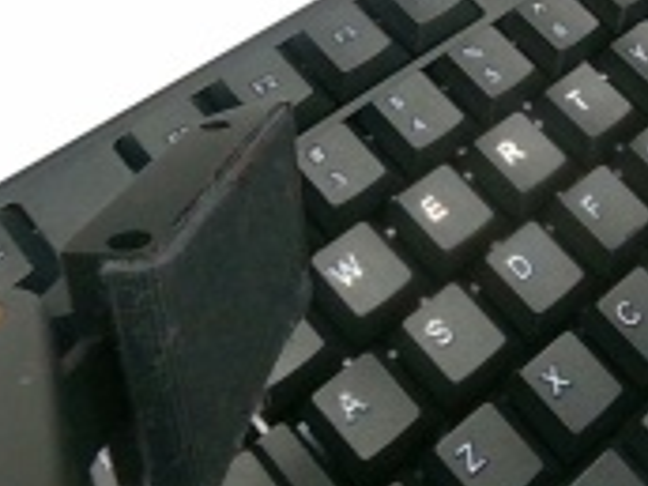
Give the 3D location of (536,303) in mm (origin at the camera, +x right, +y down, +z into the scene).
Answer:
(37, 10, 138)

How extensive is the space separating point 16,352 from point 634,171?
0.114 m

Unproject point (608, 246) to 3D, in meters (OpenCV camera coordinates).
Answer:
(0.051, 0.001, 0.141)

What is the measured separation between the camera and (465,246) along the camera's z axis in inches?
5.69

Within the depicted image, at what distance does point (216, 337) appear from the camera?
9.1 cm

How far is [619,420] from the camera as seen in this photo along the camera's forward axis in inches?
5.26

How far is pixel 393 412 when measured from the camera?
13.3cm

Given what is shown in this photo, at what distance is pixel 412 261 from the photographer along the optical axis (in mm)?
146

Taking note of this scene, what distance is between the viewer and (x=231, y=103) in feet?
0.531

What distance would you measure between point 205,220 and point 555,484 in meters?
0.078

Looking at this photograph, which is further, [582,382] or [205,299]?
[582,382]

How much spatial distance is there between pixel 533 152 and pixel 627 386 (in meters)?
0.047

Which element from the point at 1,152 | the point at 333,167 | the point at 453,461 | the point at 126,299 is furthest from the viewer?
the point at 1,152

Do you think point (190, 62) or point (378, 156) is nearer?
point (378, 156)

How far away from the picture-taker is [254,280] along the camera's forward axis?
0.100 m

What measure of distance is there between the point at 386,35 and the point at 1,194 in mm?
77

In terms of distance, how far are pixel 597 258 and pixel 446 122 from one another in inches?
1.50

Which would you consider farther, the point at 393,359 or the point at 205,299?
the point at 393,359

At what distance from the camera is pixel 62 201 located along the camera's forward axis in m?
0.156

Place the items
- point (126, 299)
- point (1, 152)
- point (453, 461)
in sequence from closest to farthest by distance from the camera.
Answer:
point (126, 299), point (453, 461), point (1, 152)

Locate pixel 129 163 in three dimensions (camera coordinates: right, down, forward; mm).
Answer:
(-34, -15, 163)

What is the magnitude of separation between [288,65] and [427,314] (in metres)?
0.056

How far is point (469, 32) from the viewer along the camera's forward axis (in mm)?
165
